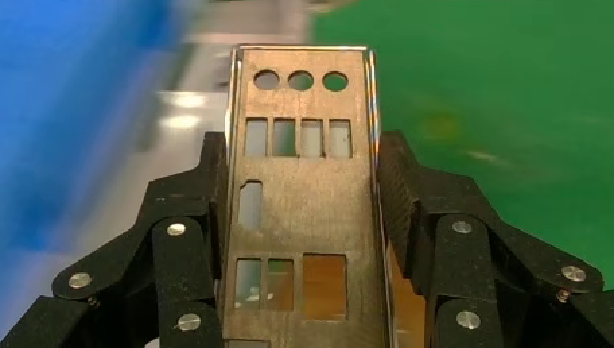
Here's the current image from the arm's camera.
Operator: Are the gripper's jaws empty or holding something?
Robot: The jaws are closed on the sides of a flat panel, holding it between them.
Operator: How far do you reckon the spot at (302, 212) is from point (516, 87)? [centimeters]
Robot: 59.5
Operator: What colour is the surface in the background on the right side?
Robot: Green
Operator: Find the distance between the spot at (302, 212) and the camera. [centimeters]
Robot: 16.7
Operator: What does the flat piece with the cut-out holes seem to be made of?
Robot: Metal
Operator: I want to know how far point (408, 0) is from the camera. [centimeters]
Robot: 84.4
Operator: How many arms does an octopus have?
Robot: Eight
